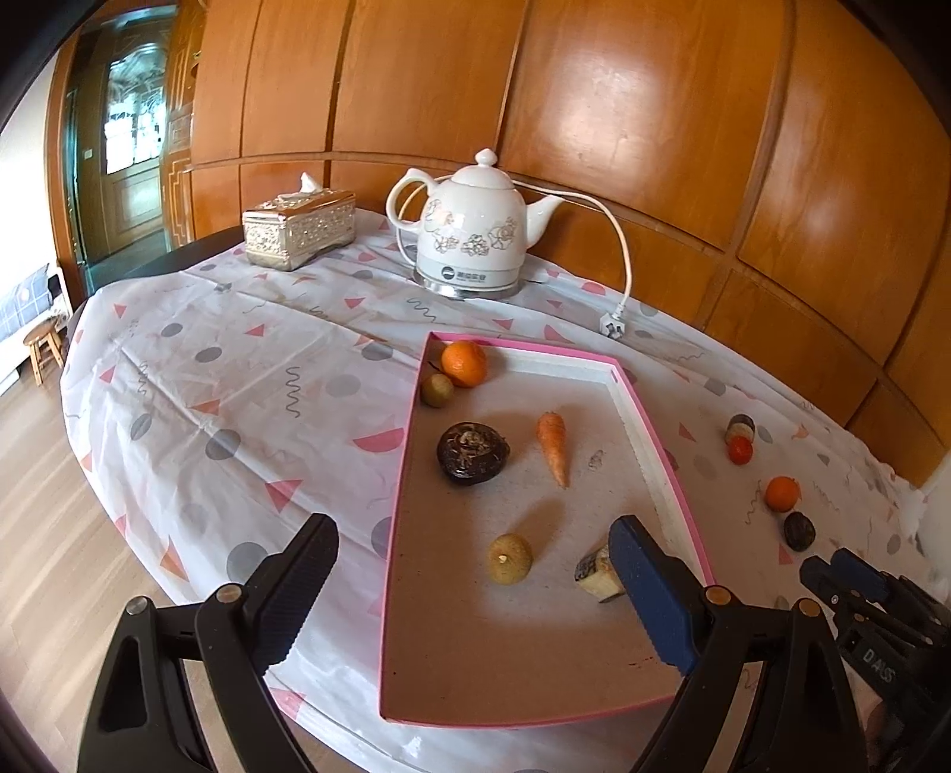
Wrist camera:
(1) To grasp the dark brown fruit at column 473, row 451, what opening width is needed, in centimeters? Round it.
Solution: ~4 centimeters
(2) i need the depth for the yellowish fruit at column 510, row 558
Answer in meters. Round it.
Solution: ~0.18 meters
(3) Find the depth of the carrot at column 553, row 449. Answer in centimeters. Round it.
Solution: ~26 centimeters
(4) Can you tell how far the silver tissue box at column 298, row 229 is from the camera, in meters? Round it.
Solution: ~0.44 meters
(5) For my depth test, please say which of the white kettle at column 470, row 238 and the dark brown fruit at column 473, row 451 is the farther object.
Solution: the white kettle
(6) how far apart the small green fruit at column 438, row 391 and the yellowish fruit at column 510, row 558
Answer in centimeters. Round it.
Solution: ~14 centimeters
